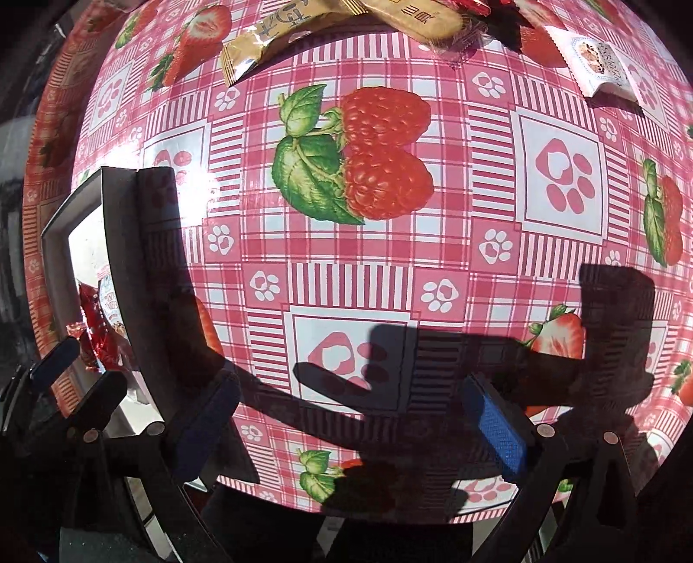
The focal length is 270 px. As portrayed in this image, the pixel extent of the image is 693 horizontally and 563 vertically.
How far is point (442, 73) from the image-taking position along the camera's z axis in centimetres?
11.1

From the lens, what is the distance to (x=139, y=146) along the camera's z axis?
15.4 cm

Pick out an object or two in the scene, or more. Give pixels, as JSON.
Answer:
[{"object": "tan packet", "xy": [264, 34]}, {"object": "box", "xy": [56, 225]}]

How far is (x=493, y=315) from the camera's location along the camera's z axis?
0.480ft

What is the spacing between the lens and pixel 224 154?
0.484ft
